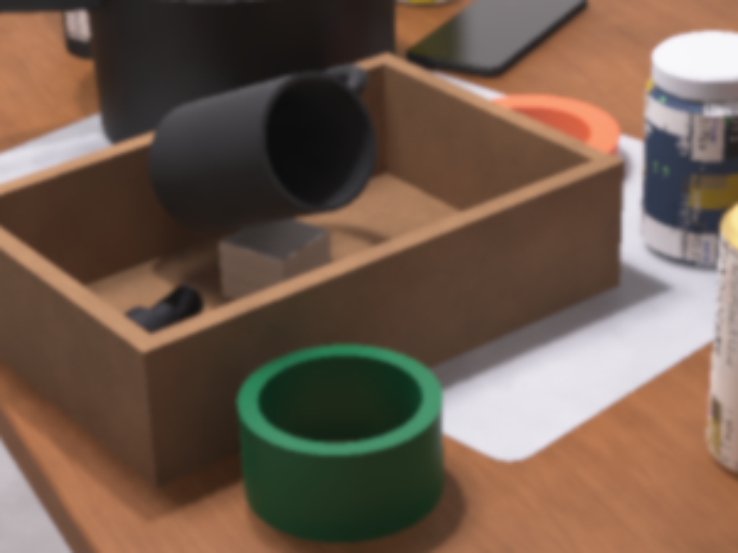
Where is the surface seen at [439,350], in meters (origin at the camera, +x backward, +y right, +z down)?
(-1.034, 0.036, 0.038)

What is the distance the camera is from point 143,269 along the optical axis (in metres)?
1.132

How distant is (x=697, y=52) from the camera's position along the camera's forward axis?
109.4 cm

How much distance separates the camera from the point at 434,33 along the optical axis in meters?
1.410

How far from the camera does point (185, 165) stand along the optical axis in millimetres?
1067

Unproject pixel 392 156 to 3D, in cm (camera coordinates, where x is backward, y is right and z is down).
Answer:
(-121.9, 1.4, -7.3)

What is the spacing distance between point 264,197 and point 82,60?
16.82 inches

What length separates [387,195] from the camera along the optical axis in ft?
3.948

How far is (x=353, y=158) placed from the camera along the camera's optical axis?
1.063 meters

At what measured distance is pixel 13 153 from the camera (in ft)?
4.198

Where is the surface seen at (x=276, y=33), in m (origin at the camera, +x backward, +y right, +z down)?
(-1.197, -0.055, -0.144)

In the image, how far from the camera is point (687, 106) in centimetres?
107.7

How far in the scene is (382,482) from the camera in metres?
0.894
